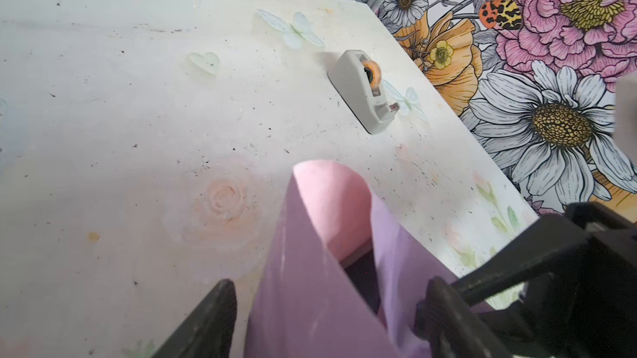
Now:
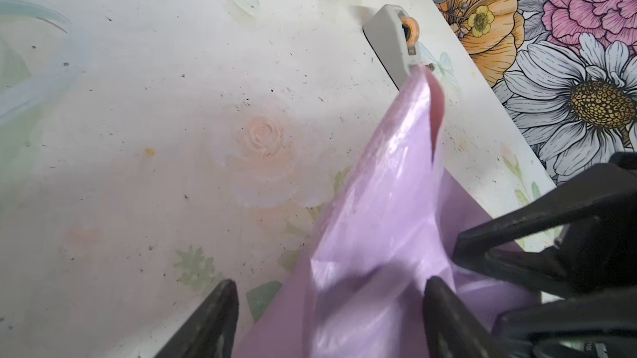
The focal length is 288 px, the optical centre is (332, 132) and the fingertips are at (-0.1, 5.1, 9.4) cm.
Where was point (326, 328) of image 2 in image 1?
out of view
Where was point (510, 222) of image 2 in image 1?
[467, 287]
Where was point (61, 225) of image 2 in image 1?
out of view
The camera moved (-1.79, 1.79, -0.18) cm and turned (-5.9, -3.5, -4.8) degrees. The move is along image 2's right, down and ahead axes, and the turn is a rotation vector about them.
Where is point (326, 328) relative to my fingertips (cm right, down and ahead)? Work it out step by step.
Match in image 1: out of view, so can't triangulate
Depth ≈ 8.2 cm
Right of the camera ≈ -0.2 cm
Down from the camera ≈ 5.2 cm
Offset = (right, down, depth) - fingertips = (-0.2, 5.2, 8.2) - (-0.1, 5.1, 9.4) = (-0.1, 0.1, -1.2) cm
Would closing now pinch that exact spot? yes
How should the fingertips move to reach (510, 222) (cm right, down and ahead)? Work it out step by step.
Match in image 1: (467, 287)
Lens distortion: small
With the camera's turn undone = (467, 287) rotated by (5.9, 3.5, 4.8) degrees = (469, 265)
Shift in y = 265 - 222 = 43 px
Pixels from centre = 265 - 132 = 133 px
Depth = (focal length · move down - pixels from centre · move ahead) / shift = (288 · 1.79 - 133 · (-0.18)) / 43 = (515.52 - (-23.94)) / 43 = 539.46 / 43 = 12.5 cm
Right of the camera ≈ 7.7 cm
Down from the camera ≈ 3.7 cm
Offset = (right, down, depth) - fingertips = (7.7, 3.7, 12.5) - (-0.1, 5.1, 9.4) = (7.8, -1.4, 3.1) cm
Would closing now pinch that exact spot? no
